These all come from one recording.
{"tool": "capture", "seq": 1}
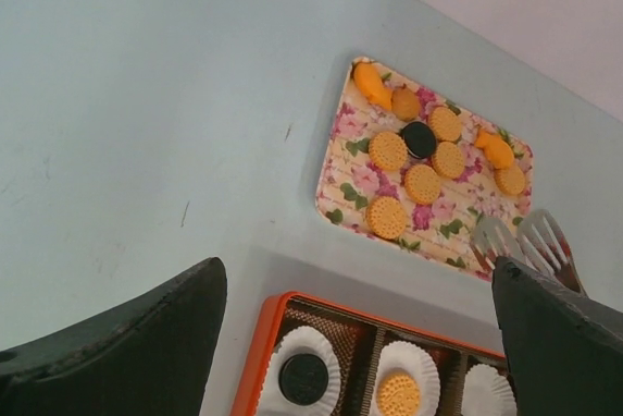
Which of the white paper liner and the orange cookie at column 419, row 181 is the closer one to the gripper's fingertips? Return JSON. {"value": "white paper liner"}
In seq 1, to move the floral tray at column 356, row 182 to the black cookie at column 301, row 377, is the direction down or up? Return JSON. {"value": "down"}
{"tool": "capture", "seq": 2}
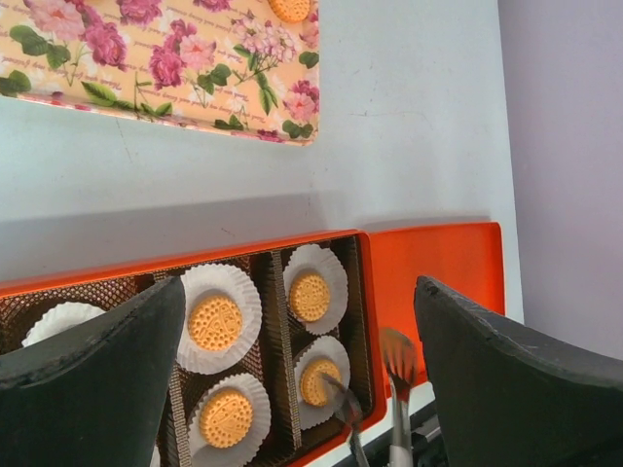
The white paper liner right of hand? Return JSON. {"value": false}
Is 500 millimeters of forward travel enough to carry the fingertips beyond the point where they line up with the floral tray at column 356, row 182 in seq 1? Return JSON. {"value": true}
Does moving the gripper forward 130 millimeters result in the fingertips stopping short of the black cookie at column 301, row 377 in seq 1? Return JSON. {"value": false}
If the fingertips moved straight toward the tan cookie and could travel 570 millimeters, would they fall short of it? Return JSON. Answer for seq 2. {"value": false}
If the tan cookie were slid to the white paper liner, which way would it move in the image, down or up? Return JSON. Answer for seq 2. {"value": "up"}
